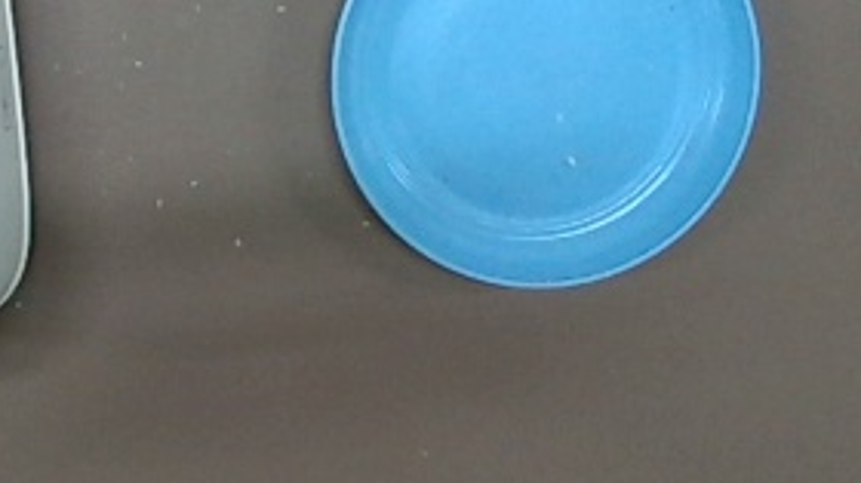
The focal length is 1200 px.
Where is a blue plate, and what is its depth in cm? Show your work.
Position in the image: (545, 66)
Opposite edges: (333, 75), (757, 75)
Size in the image = 757 − 333 = 424 px
Physical size ≈ 19.8 cm
Distance = focal length × physical size ÷ size in the image = 1200 × 19.8 ÷ 424 = 56.0 cm
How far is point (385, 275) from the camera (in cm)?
58.3
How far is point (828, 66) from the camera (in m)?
0.569
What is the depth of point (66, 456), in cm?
59.5
